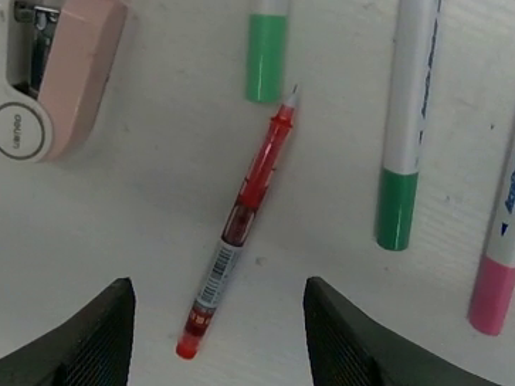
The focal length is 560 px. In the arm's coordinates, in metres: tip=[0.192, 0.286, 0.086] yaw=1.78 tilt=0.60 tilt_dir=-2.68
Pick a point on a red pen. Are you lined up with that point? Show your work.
Red pen: pixel (253, 190)
Spot straight below the gripper: (252, 208)
Gap right in the picture ≈ -0.001 m
Gap up in the picture ≈ 0.007 m
Picture right, in the arm's axes = (cos(yaw), sin(yaw)) = (cos(1.78), sin(1.78)) = (-0.208, 0.978)
Picture up, in the arm's axes = (-sin(yaw), cos(yaw)) = (-0.978, -0.208)
Move = gap right * picture right + gap up * picture up = -0.001 * (-0.208, 0.978) + 0.007 * (-0.978, -0.208) = (-0.007, -0.002) m
Goal = tip + move = (0.192, 0.286) + (-0.007, -0.002) = (0.185, 0.284) m
Length of the move = sqrt((-0.007)^2 + (-0.002)^2) = 0.007 m
Lined up (within 0.02 m)? 0.007 < 0.02, so yes
